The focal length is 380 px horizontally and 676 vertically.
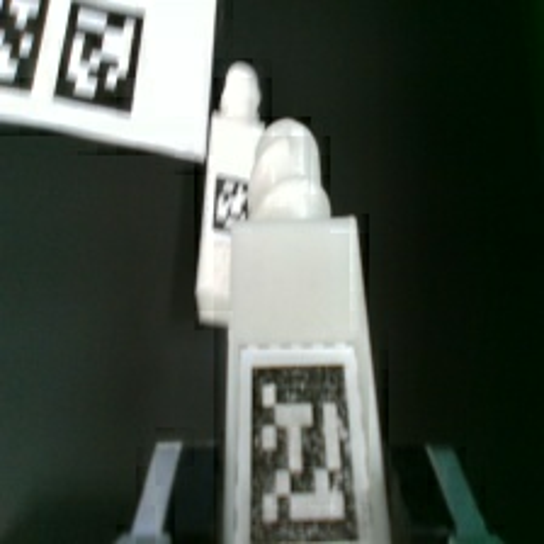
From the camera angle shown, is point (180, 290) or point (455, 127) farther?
point (455, 127)

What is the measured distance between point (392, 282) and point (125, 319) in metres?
0.161

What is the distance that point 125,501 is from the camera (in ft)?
0.653

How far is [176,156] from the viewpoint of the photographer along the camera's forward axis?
0.241 meters

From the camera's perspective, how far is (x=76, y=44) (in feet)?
0.815

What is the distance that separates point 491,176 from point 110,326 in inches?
10.00

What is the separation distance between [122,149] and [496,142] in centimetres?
25.4

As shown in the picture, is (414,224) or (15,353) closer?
(15,353)

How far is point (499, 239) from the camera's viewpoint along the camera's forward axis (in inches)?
10.16

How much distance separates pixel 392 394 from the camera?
228mm

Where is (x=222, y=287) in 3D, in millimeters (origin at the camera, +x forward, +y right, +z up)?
(200, -28, -6)

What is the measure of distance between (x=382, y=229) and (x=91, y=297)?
17.8 centimetres

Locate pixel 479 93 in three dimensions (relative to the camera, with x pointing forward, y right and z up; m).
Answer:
(0.281, 0.149, 0.072)

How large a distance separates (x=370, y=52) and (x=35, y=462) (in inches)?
9.95

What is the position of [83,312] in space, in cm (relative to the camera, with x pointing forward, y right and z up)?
(21.5, -10.7, -1.4)

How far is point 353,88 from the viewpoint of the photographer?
0.883ft

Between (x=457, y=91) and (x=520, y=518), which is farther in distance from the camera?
(x=457, y=91)

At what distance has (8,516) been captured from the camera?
7.52 inches

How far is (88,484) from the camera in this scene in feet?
0.651

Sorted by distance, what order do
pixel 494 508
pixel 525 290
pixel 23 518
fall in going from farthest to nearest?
pixel 525 290
pixel 494 508
pixel 23 518

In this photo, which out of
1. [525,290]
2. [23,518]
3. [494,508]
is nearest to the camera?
[23,518]

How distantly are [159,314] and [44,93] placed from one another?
0.109 meters

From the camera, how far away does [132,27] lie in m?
0.256
